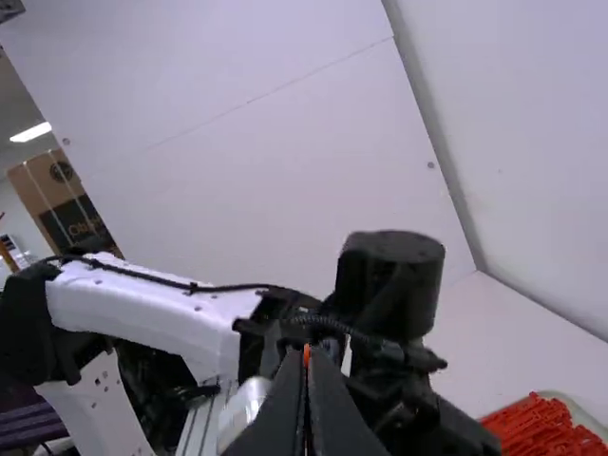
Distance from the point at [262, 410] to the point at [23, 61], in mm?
995 millimetres.
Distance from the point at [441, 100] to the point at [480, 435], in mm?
791 millimetres.
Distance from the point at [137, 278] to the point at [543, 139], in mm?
609 millimetres.
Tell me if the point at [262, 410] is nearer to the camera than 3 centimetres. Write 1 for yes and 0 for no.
0
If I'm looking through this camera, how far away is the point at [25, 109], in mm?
3359 millimetres.
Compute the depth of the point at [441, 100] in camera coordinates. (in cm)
83 centimetres.
